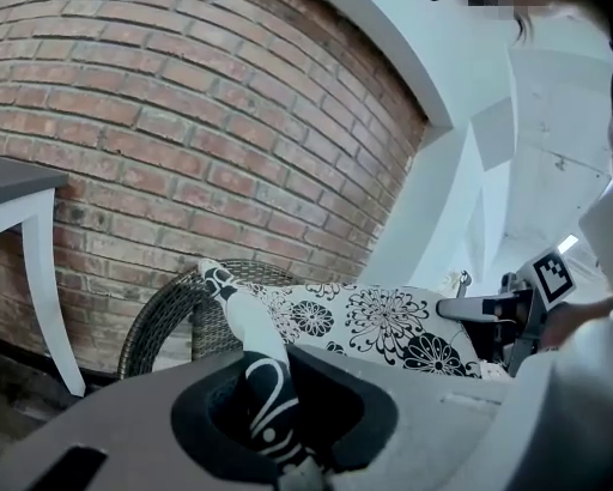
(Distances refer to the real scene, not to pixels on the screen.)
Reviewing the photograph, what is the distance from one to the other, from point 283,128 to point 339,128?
127 millimetres

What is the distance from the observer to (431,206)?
0.56 m

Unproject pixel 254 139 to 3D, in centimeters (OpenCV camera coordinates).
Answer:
(-10.3, -22.3, 33.6)

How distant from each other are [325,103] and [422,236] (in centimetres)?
53.7

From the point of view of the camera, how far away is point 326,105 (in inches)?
13.20

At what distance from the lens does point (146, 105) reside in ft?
0.74

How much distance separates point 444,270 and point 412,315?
45.2 cm

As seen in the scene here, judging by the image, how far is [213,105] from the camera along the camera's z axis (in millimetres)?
276

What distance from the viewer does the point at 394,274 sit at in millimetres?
665

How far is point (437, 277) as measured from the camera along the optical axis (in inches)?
21.43

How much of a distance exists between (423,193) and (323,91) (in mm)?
425

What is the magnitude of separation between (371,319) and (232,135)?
40.6 cm

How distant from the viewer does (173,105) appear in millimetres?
248

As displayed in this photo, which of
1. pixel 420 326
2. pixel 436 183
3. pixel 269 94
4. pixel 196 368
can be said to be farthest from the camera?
pixel 436 183

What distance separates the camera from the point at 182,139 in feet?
0.95

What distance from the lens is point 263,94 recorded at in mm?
292

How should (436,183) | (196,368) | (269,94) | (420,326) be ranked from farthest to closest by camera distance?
(436,183)
(269,94)
(420,326)
(196,368)

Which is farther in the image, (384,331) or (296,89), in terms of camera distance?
(296,89)

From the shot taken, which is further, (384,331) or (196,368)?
(384,331)

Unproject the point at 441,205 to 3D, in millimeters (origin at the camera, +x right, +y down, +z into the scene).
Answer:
(474, -141, 566)

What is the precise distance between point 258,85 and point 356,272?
0.60 metres

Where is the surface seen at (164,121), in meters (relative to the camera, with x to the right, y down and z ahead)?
(-0.276, -0.257, 0.257)

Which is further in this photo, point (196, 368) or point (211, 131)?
point (211, 131)
